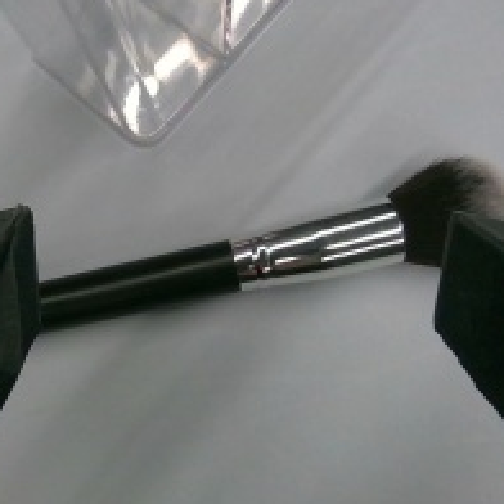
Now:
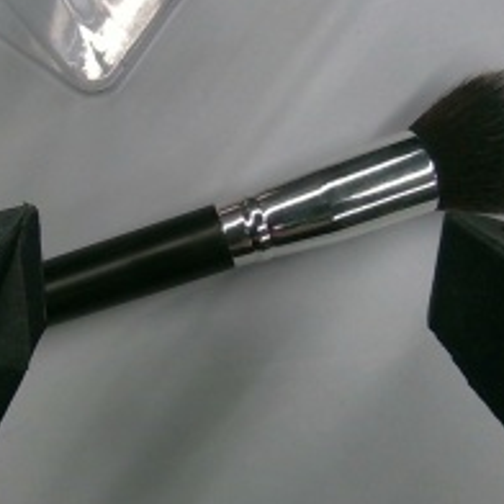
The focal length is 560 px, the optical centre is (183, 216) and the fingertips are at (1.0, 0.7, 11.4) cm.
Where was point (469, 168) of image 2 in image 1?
[429, 230]
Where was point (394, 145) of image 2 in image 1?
[374, 207]
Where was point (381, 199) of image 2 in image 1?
[361, 248]
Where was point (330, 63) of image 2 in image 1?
[330, 139]
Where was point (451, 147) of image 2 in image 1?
[416, 213]
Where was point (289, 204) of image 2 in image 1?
[288, 245]
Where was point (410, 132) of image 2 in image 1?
[387, 199]
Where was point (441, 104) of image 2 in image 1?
[412, 179]
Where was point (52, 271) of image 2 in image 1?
[73, 284]
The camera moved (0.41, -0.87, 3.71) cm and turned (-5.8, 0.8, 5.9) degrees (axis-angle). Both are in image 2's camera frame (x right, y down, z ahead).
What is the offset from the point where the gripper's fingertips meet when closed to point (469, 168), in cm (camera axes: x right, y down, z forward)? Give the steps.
Match in image 1: (429, 230)
Lens distortion: small
Without the rotation = (429, 230) rotated by (5.8, -0.8, -5.9) degrees = (418, 148)
Disparity in x = 418 - 469 = -51 px
Pixels from centre = 418 - 183 = 235 px
Depth = (focal length × move right - pixels from centre × move ahead) / disparity = (560 × 0.41 - 235 × 3.71) / (-51) = (229.6 - 871.85) / (-51) = -642.25 / (-51) = 12.6 cm
Right of the camera = (x - centre x) × depth / focal length = (469 - 183) × 12.6 / 560 = 6.4 cm
Down from the camera = (y - centre y) × depth / focal length = (168 - 216) × 12.6 / 560 = -1.1 cm
Offset = (right, down, depth) - fingertips = (6.4, -1.1, 12.6) - (1.0, 0.7, 11.4) = (5.4, -1.8, 1.2) cm
If I closed now, would that point be between the fingertips? no
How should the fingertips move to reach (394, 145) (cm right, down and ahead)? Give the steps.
Match in image 1: (374, 207)
Lens distortion: small
Without the rotation = (374, 207) rotated by (5.8, -0.8, -5.9) degrees = (362, 131)
Disparity in x = 362 - 394 = -32 px
Pixels from centre = 362 - 183 = 179 px
Depth = (focal length × move right - pixels from centre × move ahead) / disparity = (560 × 0.41 - 179 × 3.71) / (-32) = (229.6 - 664.09) / (-32) = -434.49 / (-32) = 13.6 cm
Right of the camera = (x - centre x) × depth / focal length = (394 - 183) × 13.6 / 560 = 5.1 cm
Down from the camera = (y - centre y) × depth / focal length = (145 - 216) × 13.6 / 560 = -1.7 cm
Offset = (right, down, depth) - fingertips = (5.1, -1.7, 13.6) - (1.0, 0.7, 11.4) = (4.1, -2.4, 2.2) cm
If I closed now, would that point be between the fingertips? no
